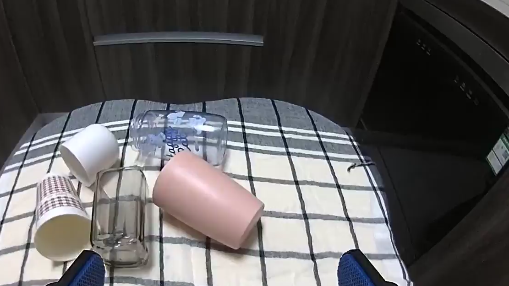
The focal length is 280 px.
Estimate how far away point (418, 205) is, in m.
0.597
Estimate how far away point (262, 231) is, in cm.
32.6
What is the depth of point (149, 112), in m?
0.368
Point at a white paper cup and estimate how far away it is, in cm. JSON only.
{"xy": [62, 219], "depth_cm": 25.3}
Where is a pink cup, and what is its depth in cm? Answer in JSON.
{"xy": [192, 190], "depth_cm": 28.6}
